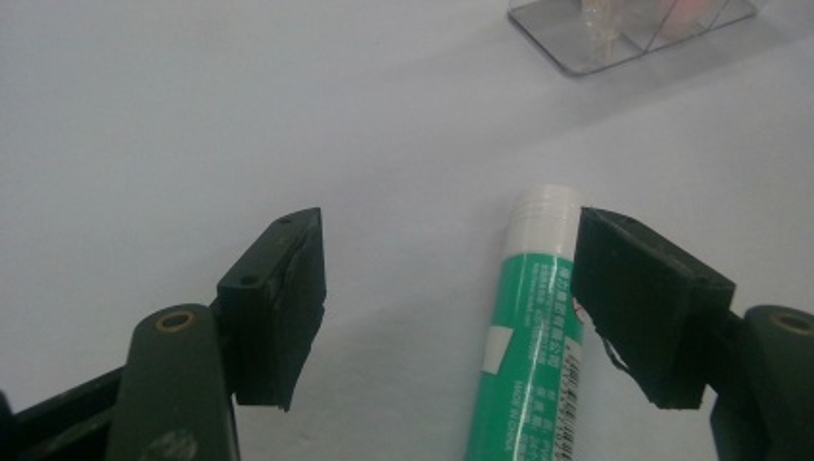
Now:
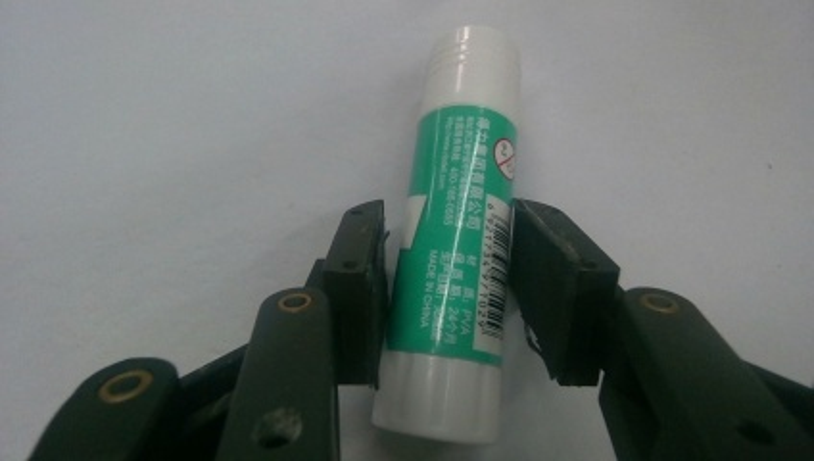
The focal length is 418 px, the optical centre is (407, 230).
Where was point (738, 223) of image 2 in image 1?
hidden
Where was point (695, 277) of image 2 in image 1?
hidden
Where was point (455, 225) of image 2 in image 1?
[538, 361]
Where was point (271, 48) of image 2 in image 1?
[374, 169]
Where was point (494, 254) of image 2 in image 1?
[569, 391]
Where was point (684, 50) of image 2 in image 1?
[728, 214]
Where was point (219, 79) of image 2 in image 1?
[329, 190]
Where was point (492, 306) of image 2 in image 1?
[565, 438]
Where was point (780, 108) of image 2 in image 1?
out of view
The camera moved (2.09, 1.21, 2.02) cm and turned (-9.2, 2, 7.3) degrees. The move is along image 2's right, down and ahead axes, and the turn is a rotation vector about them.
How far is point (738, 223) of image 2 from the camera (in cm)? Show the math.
Match in image 1: hidden, so can't triangulate
Depth by eye ≈ 11.2 cm
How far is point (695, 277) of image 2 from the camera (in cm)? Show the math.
Match in image 1: hidden, so can't triangulate
Depth by eye ≈ 10.7 cm
